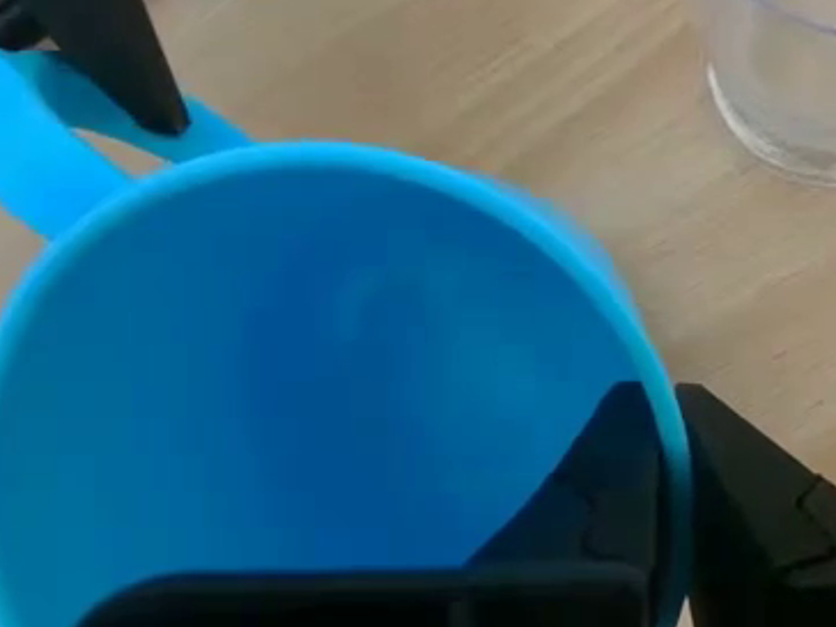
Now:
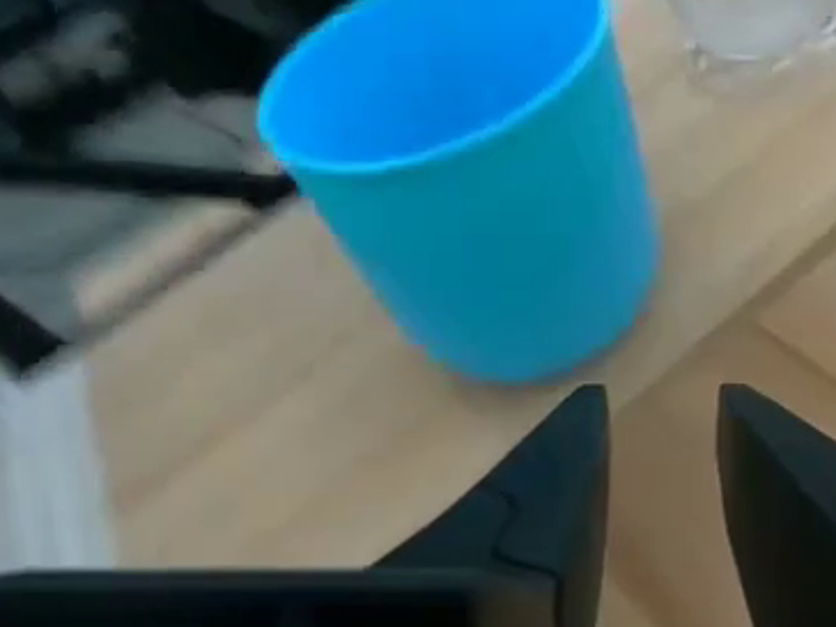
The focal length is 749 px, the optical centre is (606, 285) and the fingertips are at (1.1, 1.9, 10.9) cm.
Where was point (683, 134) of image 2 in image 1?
[677, 216]
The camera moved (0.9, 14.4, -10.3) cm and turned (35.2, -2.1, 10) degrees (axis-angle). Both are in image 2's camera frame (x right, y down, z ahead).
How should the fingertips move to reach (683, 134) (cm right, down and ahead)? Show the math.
Match in image 1: (677, 216)
Lens distortion: small
With the camera's turn undone = (677, 216) rotated by (-35.2, 2.1, -10) degrees = (748, 697)
Shift in y = 697 - 134 = 563 px
Pixels from centre = 697 - 285 = 412 px
Depth = (focal length · move down - pixels from centre · move ahead) / shift = (749 · 14.4 - 412 · (-10.3)) / 563 = (10785.6 - (-4243.6)) / 563 = 15029.2 / 563 = 26.7 cm
Right of the camera = (x - centre x) · depth / focal length = (683 - 606) · 26.7 / 749 = 2.7 cm
Down from the camera = (y - centre y) · depth / focal length = (134 - 285) · 26.7 / 749 = -5.4 cm
Offset = (right, down, depth) - fingertips = (2.7, -5.4, 26.7) - (1.1, 1.9, 10.9) = (1.6, -7.3, 15.8) cm
Between the fingers? no
